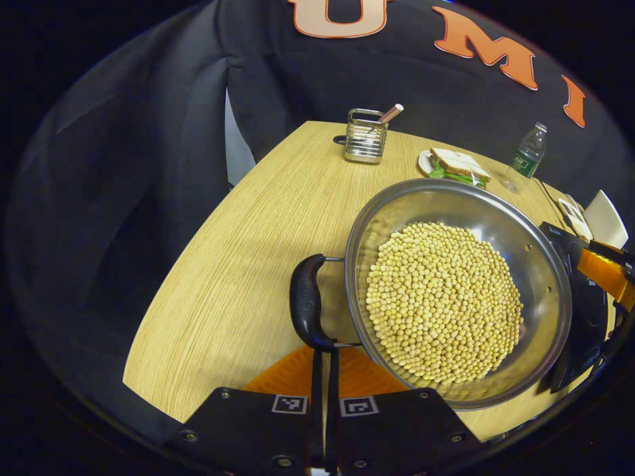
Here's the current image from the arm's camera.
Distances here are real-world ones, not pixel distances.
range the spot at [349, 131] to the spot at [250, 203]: 237 mm.
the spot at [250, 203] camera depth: 299 mm.
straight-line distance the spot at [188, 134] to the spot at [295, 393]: 666 mm.
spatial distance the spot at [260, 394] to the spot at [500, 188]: 543 mm.
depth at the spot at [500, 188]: 335 mm.
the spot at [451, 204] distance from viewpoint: 223 mm.
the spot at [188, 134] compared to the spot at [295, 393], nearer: The spot at [295, 393].
